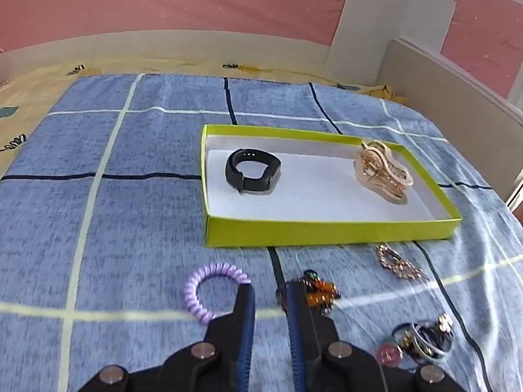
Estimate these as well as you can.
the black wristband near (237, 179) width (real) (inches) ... 2.2
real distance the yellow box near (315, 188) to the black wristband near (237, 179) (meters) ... 0.089
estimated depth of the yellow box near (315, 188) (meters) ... 0.325
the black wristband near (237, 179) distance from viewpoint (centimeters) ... 29.0
